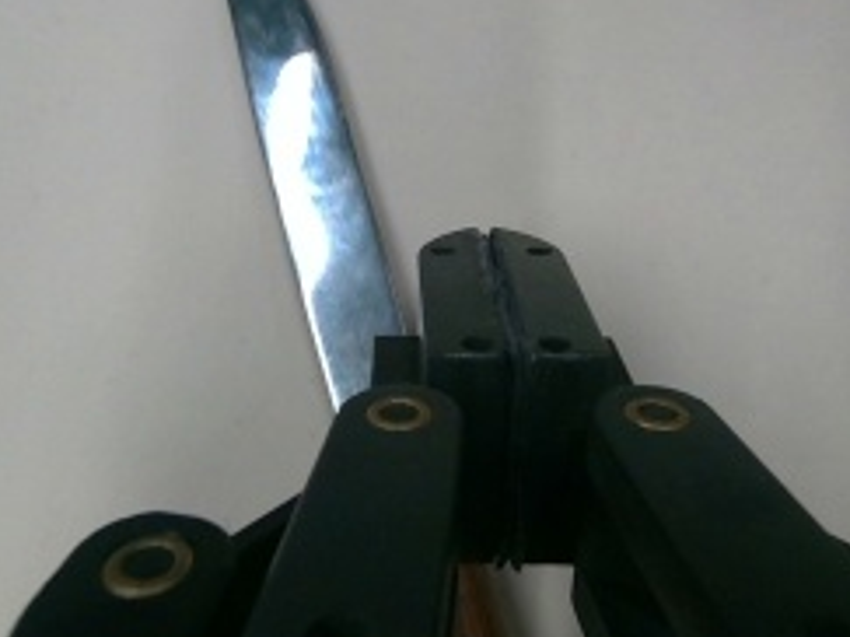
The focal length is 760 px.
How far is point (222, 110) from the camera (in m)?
0.131
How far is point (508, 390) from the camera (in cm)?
8.2
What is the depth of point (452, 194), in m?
0.120
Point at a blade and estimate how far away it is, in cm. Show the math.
Location: (306, 169)
Edge pixels: (267, 159), (352, 136)
Span in pixels = sqrt((352 - 267)^2 + (159 - 136)^2) = 88 px
Actual span: about 1.4 cm
Distance = focal length * actual span / span in pixels = 760 * 1.4 / 88 = 12.1 cm
